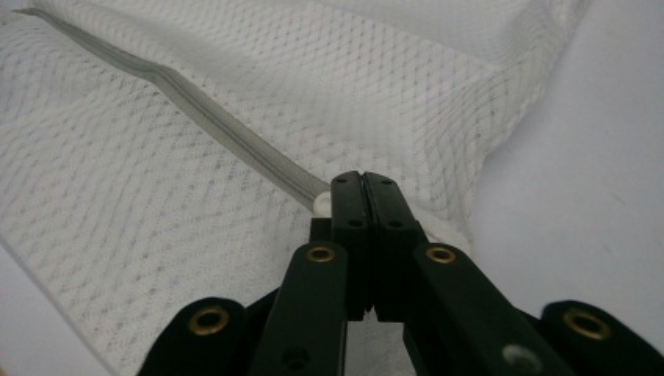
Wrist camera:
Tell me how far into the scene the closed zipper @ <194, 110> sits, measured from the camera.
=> 0.16m
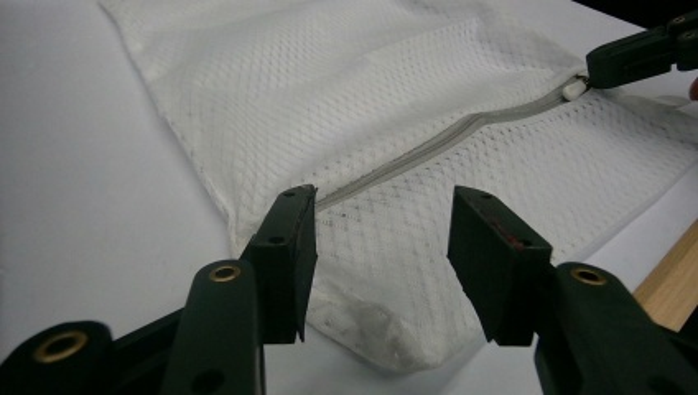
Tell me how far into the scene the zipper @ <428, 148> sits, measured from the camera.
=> 0.21m
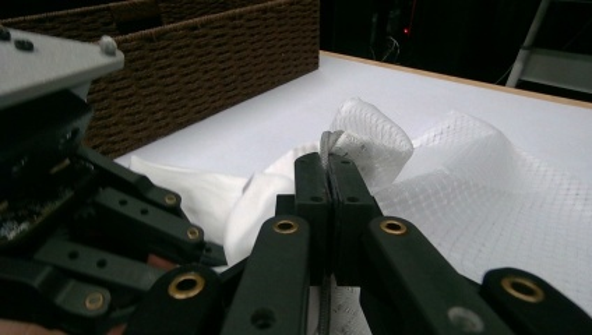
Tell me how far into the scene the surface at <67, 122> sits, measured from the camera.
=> 0.10m
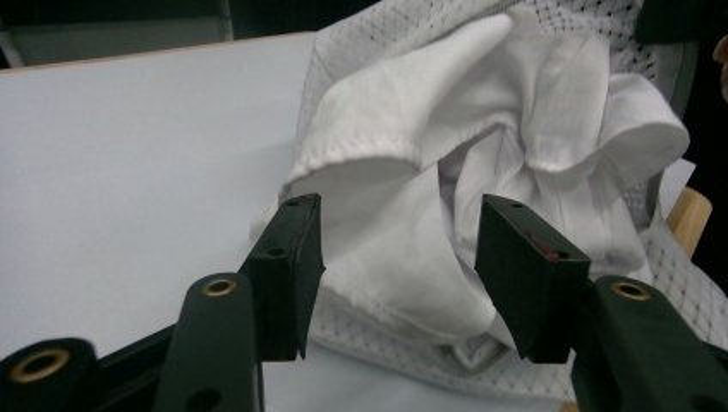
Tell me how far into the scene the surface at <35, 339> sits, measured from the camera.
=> 0.16m
